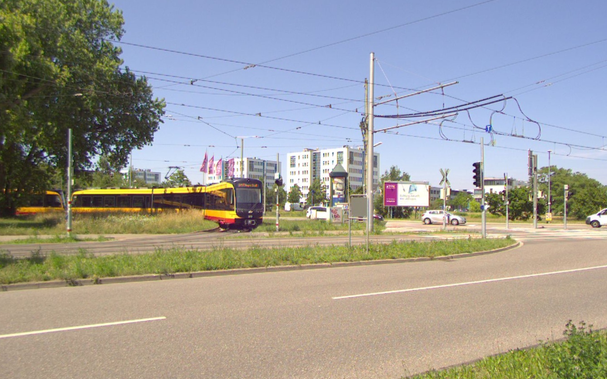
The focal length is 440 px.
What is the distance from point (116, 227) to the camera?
21617 mm

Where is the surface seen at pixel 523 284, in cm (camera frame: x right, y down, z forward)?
(431, 180, 896)

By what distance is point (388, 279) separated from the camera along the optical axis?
31.0 ft

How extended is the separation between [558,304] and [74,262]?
8.92 metres

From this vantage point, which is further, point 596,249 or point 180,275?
point 596,249

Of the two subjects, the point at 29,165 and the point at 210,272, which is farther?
the point at 29,165

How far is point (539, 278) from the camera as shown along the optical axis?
9.69 m

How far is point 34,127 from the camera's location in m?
33.2

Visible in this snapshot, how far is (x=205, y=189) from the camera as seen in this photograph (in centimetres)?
4203

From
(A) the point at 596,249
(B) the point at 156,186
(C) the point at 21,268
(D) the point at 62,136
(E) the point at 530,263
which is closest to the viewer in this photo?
(C) the point at 21,268

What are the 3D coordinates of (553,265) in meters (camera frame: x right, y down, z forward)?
(6.52, 1.92, 11.99)

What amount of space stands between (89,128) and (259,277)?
3061 centimetres

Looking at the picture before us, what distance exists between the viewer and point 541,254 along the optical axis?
48.5 ft

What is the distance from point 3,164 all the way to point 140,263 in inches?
1349

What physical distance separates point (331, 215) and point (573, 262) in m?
20.5

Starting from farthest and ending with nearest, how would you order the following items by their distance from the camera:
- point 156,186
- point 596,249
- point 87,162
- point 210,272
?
1. point 156,186
2. point 87,162
3. point 596,249
4. point 210,272

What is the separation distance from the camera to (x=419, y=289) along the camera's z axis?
8.21m

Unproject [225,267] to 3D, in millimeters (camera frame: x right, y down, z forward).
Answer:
(-1864, 1788, 10465)

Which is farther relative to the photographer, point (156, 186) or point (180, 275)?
point (156, 186)

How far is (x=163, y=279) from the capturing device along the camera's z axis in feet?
30.3

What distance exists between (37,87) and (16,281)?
24349mm

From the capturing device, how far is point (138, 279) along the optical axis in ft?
29.4

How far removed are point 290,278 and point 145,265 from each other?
3.30m
